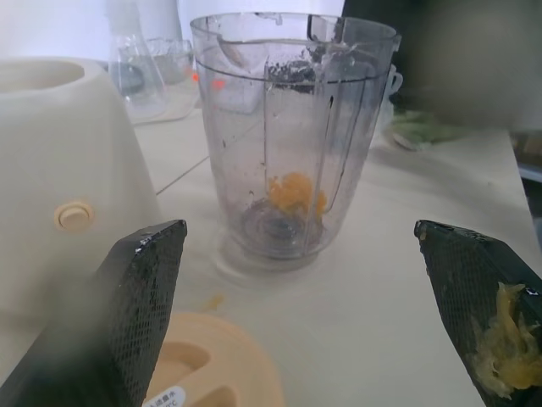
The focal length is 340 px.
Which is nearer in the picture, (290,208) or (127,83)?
(290,208)

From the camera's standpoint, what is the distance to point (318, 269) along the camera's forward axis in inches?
11.04

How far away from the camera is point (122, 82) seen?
1.720 ft

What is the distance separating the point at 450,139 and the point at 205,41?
0.463 metres

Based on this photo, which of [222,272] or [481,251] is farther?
[222,272]

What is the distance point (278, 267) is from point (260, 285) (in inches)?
0.92

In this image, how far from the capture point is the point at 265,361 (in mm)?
188

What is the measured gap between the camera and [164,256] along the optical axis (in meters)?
0.082

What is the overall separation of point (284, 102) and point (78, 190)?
131 mm

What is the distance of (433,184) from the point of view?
0.402 metres

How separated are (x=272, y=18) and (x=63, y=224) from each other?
20.6 centimetres

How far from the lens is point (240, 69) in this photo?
0.170 metres

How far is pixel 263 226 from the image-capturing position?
0.789 ft

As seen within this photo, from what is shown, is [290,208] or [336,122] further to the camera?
[290,208]

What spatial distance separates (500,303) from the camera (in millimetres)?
63

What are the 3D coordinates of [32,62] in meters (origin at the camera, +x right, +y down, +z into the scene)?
(-0.164, -0.099, 0.230)

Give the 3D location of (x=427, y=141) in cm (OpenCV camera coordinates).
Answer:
(23.7, -9.2, 48.7)

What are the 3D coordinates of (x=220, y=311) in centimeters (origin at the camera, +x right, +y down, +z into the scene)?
(-3.4, 7.9, 24.2)

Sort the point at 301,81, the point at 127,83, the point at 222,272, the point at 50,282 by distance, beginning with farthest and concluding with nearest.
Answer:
the point at 127,83 > the point at 222,272 > the point at 50,282 > the point at 301,81

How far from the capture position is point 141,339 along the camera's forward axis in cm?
6.7

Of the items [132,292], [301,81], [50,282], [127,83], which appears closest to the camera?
[132,292]

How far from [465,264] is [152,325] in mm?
72
